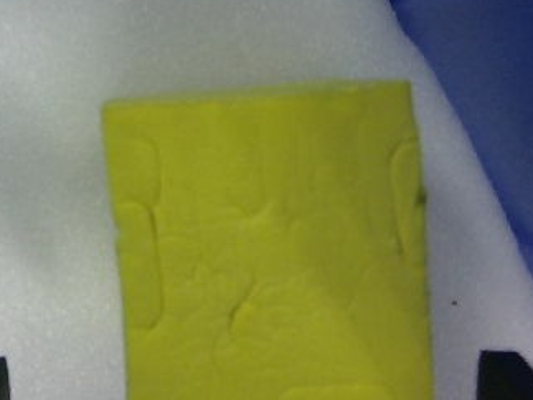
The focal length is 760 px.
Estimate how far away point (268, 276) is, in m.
0.139
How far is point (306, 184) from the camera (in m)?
0.139
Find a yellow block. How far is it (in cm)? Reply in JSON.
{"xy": [264, 265], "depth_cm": 13.9}
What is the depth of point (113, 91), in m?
0.200
